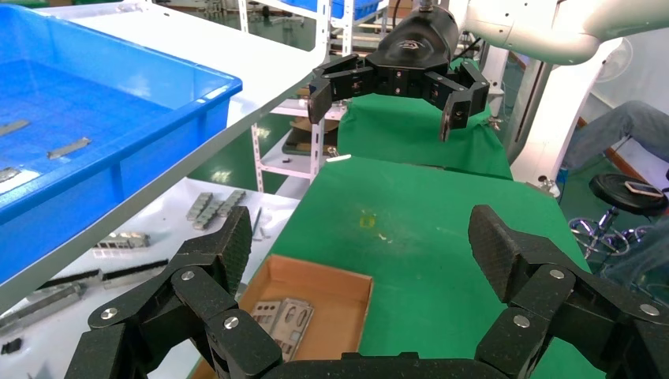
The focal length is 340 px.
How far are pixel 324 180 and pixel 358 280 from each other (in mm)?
383

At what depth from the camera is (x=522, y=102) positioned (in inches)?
72.24

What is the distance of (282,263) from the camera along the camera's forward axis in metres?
0.592

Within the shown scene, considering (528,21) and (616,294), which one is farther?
(528,21)

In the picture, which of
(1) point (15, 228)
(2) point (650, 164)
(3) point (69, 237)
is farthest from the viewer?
(2) point (650, 164)

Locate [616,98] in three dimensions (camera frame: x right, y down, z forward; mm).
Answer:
(2382, -808, 2879)

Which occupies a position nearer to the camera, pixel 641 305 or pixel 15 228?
pixel 641 305

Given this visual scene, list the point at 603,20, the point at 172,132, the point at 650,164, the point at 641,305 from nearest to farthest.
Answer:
1. the point at 641,305
2. the point at 172,132
3. the point at 603,20
4. the point at 650,164

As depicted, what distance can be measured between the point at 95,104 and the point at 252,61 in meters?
0.336

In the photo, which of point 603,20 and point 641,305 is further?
point 603,20

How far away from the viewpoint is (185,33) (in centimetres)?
75.4

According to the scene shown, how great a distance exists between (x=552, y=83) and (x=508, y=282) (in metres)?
1.908

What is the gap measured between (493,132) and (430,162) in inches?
10.65

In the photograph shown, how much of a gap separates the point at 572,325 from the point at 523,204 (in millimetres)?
835

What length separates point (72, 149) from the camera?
0.353 m

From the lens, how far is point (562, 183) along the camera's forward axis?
196.6 centimetres

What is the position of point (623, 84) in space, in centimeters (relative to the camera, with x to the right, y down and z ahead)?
(237.9, -90.4, 280.6)

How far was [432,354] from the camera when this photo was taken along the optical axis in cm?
50.7

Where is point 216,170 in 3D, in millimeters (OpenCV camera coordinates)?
(-774, -149, 2239)

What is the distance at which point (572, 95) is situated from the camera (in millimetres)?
1640

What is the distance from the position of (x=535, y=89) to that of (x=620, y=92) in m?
1.808

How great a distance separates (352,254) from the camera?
0.670 meters

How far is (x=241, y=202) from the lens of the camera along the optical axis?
0.970m
